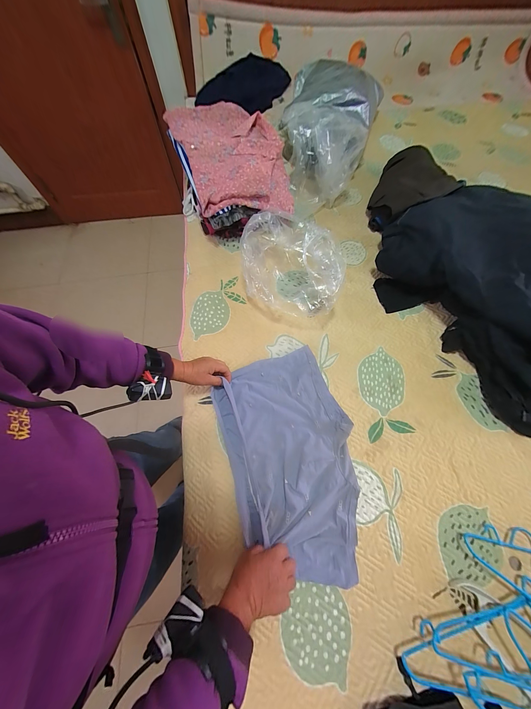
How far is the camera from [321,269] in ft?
1.94

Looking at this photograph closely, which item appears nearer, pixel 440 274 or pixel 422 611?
pixel 422 611

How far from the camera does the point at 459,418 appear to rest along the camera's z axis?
1.883 feet

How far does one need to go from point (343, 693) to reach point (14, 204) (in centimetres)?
287.5

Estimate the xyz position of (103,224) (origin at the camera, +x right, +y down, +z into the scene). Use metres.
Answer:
(-1.329, -1.065, 1.936)

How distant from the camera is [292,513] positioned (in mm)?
465

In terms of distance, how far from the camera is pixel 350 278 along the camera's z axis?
74.3 centimetres

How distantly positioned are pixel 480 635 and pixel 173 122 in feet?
5.06

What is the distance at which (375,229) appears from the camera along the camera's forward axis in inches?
32.80

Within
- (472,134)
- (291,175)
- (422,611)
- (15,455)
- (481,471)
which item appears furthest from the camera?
(472,134)

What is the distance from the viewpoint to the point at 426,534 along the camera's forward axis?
472 mm

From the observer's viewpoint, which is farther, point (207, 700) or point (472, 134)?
point (472, 134)

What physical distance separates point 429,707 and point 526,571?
0.29 m

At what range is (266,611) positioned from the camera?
0.36 m

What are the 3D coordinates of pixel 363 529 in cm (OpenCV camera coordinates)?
(19.6, 35.1, 47.2)

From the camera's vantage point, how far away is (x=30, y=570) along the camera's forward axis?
0.491ft

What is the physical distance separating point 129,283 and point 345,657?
2.06 metres

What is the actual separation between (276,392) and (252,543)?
0.30 meters

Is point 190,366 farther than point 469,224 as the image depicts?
No

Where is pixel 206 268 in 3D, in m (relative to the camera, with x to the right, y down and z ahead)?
(-0.192, -0.278, 0.765)

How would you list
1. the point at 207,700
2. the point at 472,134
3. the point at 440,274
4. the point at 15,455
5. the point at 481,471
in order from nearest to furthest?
the point at 15,455 → the point at 207,700 → the point at 481,471 → the point at 440,274 → the point at 472,134

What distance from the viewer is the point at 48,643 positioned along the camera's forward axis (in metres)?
0.15

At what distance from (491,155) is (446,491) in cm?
147.6
